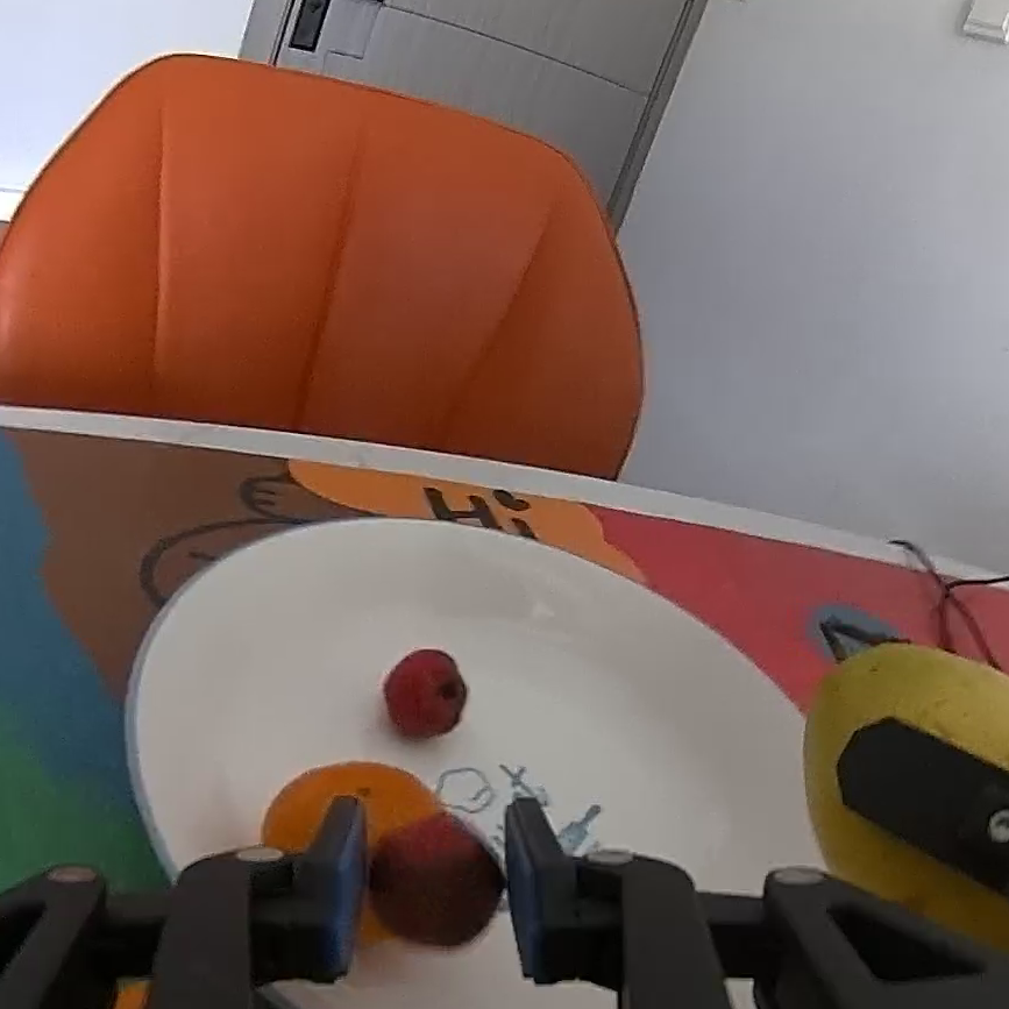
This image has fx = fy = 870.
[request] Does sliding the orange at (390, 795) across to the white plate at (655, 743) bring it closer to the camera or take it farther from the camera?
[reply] farther
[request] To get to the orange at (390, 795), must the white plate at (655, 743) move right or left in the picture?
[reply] left
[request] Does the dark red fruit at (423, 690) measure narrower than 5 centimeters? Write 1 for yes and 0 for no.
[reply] 1
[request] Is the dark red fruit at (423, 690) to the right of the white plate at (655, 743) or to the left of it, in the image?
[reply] left
